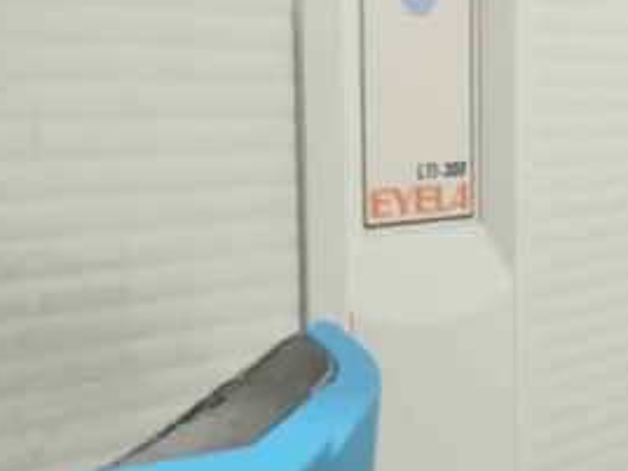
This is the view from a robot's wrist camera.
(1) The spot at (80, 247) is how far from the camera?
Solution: 11.3 cm
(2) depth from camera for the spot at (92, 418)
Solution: 11.5 cm
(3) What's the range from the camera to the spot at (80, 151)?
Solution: 11.2 cm
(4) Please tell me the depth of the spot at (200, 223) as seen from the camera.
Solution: 12.2 cm
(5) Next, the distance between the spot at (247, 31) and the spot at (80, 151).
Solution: 2.7 cm
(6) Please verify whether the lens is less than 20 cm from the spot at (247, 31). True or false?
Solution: true
